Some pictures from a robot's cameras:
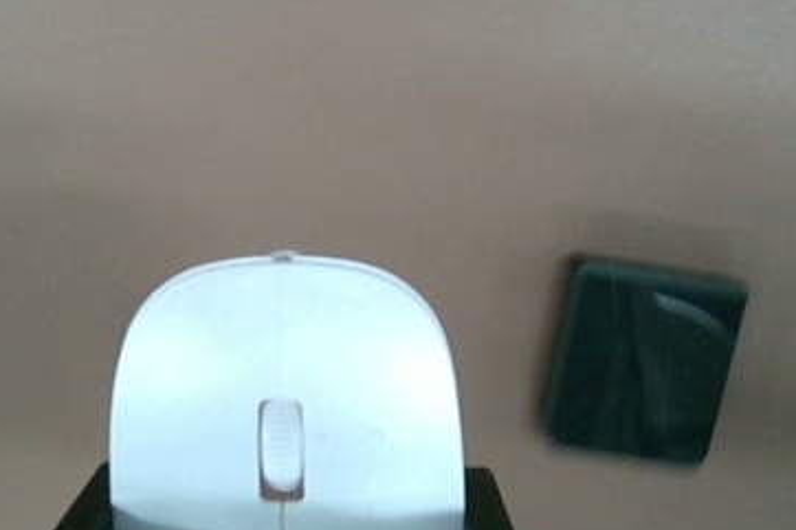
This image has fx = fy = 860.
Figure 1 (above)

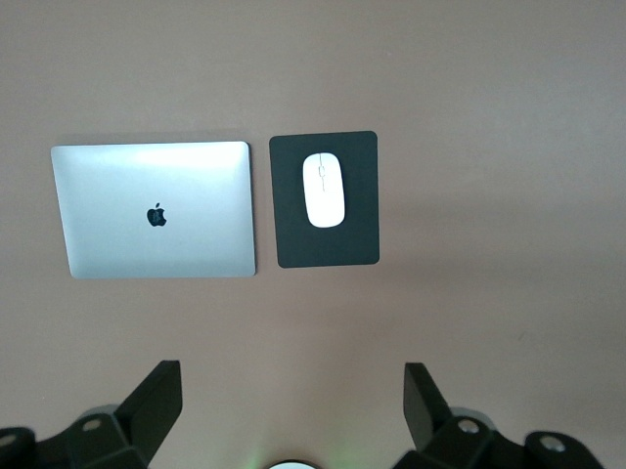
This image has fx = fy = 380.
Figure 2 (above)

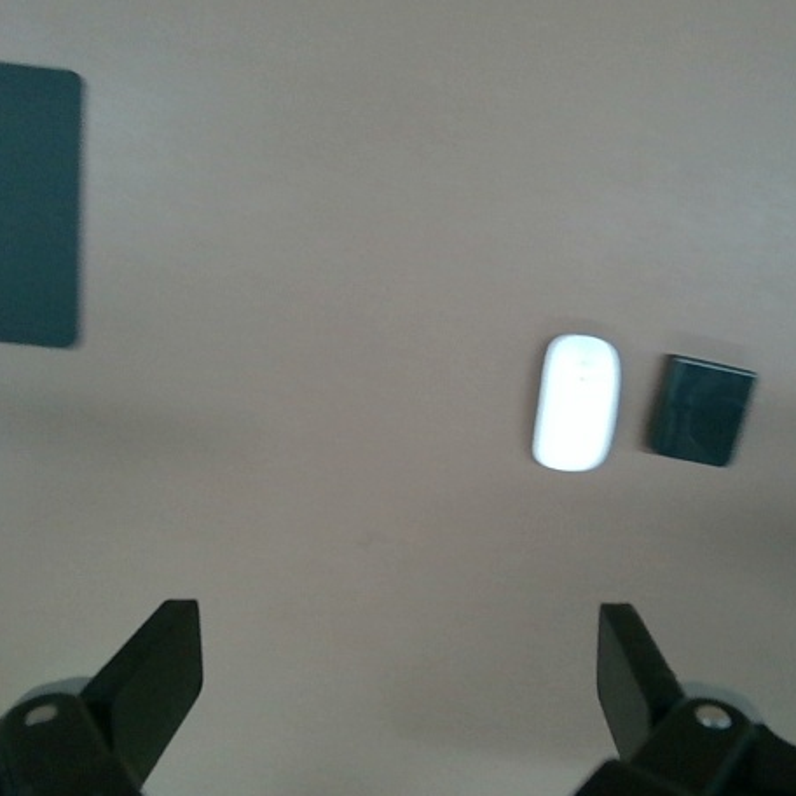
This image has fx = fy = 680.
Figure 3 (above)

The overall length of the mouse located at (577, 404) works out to 4.5 in.
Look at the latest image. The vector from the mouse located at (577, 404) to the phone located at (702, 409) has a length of 4.4 in.
